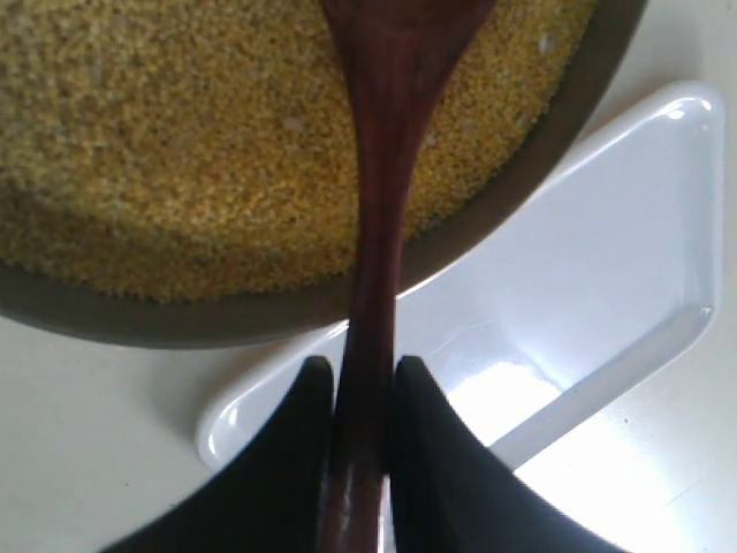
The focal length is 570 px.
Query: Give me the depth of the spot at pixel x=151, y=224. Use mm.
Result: Somewhere near 109 mm.
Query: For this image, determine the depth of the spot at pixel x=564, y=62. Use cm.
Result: The depth is 12.5 cm.
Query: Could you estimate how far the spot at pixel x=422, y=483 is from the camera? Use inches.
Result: Approximately 3.1 in.
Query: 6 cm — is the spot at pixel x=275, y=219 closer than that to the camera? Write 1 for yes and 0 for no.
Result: 0
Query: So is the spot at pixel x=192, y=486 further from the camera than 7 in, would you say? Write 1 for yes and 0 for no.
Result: 1
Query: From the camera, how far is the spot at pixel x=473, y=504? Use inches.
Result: I'd estimate 2.7 in.
